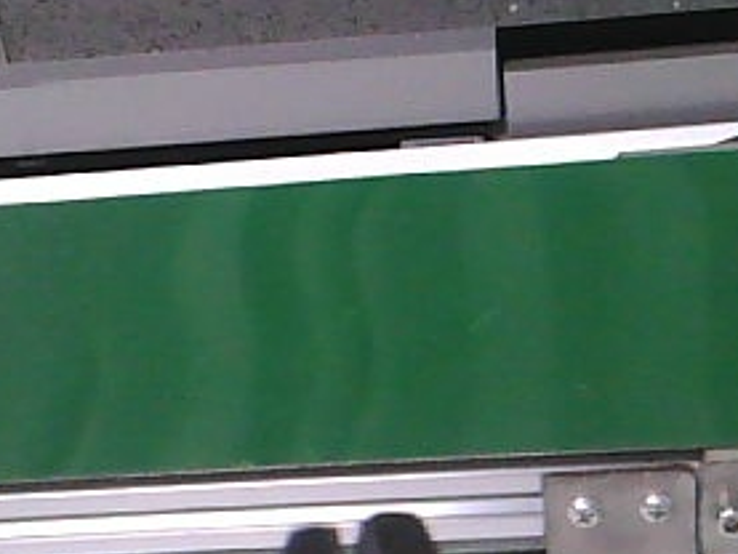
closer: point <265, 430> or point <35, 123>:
point <265, 430>
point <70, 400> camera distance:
33.1cm
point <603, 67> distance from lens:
59.7cm
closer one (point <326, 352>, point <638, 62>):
point <326, 352>
